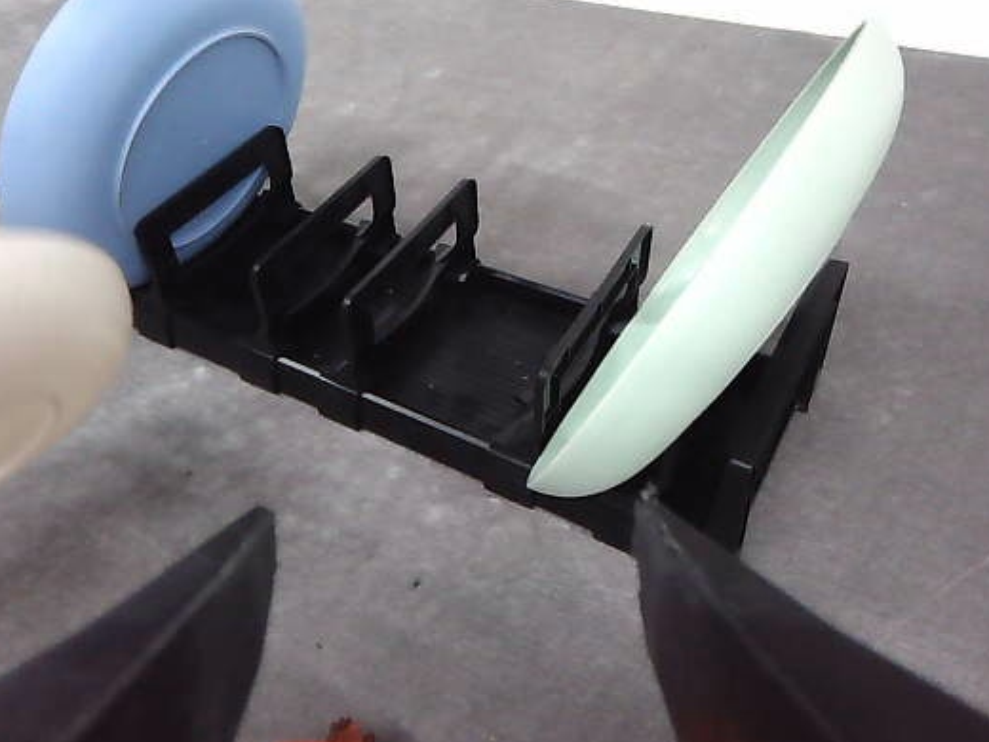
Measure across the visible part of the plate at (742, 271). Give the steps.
Real span ~ 16.6 cm
Edges: (578, 496), (899, 54)
Span in the image = sqrt((899 - 578)**2 + (496 - 54)**2) = 546 px
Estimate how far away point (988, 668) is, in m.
0.301
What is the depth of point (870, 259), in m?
0.464
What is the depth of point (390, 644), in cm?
32.8
